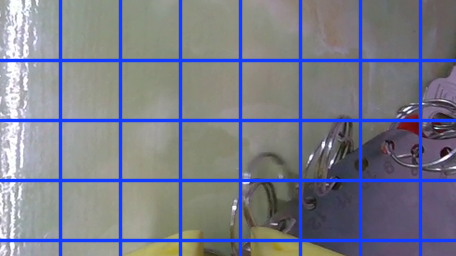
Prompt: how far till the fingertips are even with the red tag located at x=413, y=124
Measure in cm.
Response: 2.9 centimetres

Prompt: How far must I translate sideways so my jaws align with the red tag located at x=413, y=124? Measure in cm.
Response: 5.8 centimetres right

